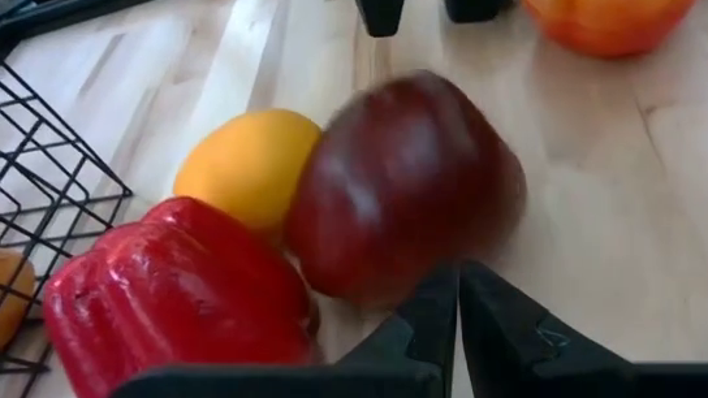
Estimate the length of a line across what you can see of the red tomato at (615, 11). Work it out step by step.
True span ≈ 6.9 cm
Opposite edges: (530, 11), (687, 11)
Span in the image = 687 − 530 = 157 px
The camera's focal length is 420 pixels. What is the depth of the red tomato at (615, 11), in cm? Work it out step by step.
Distance from the camera = focal length × true span / span in the image = 420 × 6.9 / 157 = 18.5 cm
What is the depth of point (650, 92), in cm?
19.9
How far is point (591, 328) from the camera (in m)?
0.149
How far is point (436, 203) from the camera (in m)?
0.127
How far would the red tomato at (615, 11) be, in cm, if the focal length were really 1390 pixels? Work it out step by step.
Distance from the camera = focal length × true span / span in the image = 1390 × 6.9 / 157 = 61.1 cm
